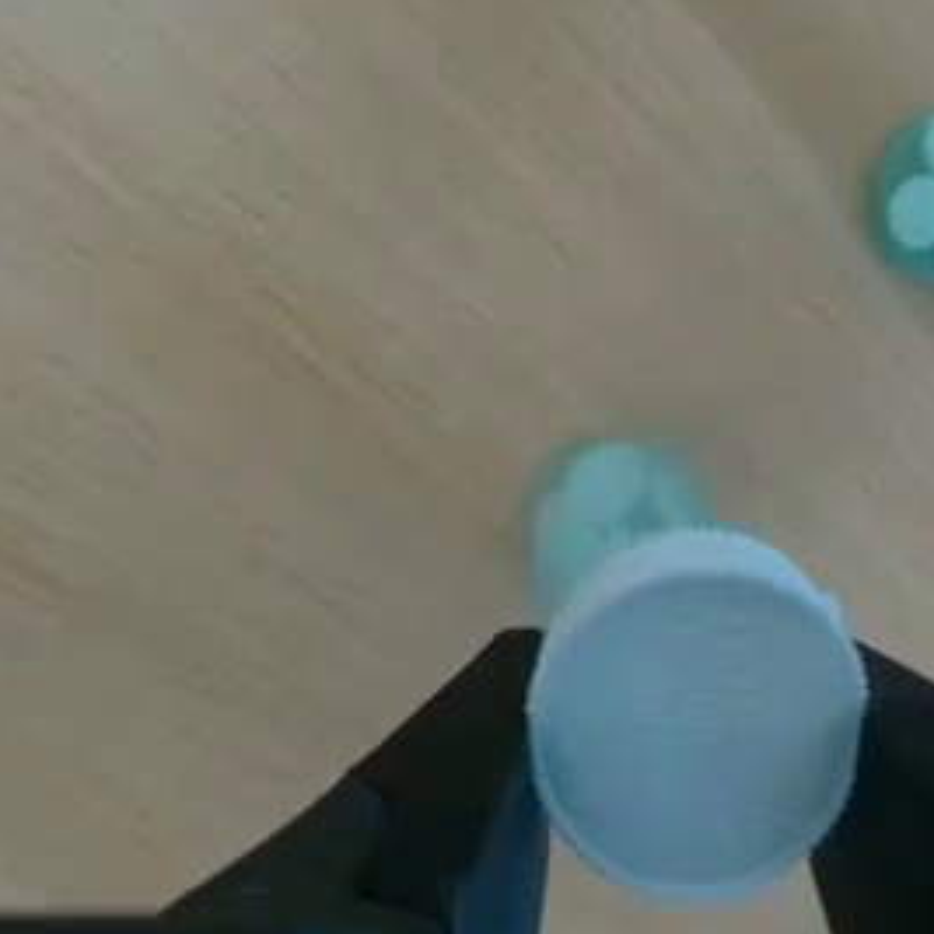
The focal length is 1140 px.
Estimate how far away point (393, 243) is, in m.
0.126
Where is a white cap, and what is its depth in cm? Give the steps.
Pixel: (701, 683)
Edges: (645, 891), (746, 538)
Apparent size = √((746 − 645)² + (891 − 538)²) = 367 px
Real size ≈ 2.8 cm
Distance from the camera = focal length × real size / apparent size = 1140 × 2.8 / 367 = 8.7 cm
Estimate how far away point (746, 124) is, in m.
0.132
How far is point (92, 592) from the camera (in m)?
0.127
